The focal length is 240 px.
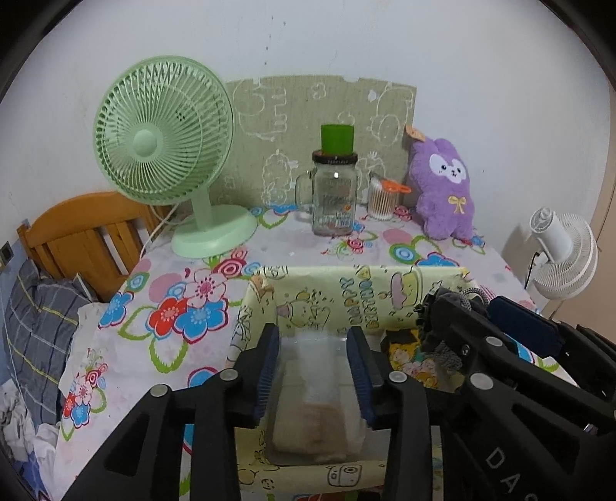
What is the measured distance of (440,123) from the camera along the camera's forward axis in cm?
39.2

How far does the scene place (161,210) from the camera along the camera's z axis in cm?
45.6

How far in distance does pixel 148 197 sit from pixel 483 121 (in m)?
0.701

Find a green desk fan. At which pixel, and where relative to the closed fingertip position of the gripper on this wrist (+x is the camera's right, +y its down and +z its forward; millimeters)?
(165, 154), offset (-174, -173, 91)

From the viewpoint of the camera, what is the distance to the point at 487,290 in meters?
0.297

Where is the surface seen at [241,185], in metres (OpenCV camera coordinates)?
(-0.152, -0.185, 0.484)

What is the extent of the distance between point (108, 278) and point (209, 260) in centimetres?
57.4

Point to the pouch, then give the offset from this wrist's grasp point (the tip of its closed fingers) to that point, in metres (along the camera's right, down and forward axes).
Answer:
(405, 358), offset (0.085, 0.044, 0.059)

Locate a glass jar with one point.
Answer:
(333, 196)

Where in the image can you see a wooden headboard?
(84, 231)

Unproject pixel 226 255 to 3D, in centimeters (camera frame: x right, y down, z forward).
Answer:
(-13.8, -2.3, 37.4)

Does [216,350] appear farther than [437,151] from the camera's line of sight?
No

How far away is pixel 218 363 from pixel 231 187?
39.2 cm

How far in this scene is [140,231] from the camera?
0.523 m

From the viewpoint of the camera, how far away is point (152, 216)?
45.9cm

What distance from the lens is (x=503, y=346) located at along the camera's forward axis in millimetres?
61

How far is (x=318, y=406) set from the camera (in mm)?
163

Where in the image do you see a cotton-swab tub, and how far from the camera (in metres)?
(381, 200), 0.431 metres

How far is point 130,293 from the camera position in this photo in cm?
30.3

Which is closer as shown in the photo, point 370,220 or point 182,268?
point 182,268

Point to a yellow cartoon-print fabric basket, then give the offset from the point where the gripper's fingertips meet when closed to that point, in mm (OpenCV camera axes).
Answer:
(346, 277), offset (29, -28, 59)

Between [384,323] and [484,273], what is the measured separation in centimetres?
25.6

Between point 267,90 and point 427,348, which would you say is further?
point 267,90
